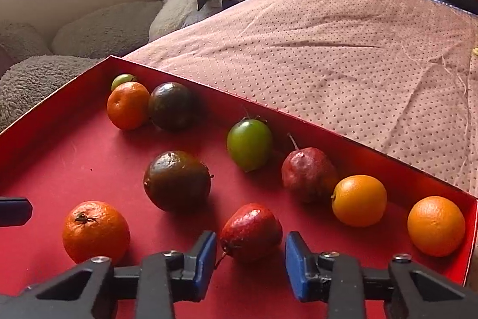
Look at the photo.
- the red pear-shaped fruit at (250, 232) span across (centimeters): 2.6
- the dark brown-green round fruit at (177, 180) depth (from camera) (centimeters): 18.3
- width of the dull red stalked fruit at (308, 174) in scene (centimeters): 3.5
- shallower of the smaller mandarin at (128, 105) and the red pear-shaped fruit at (250, 232): red pear-shaped fruit
- sensor-to-pink dotted bedspread at (403, 74) distance (centimeters): 28.6
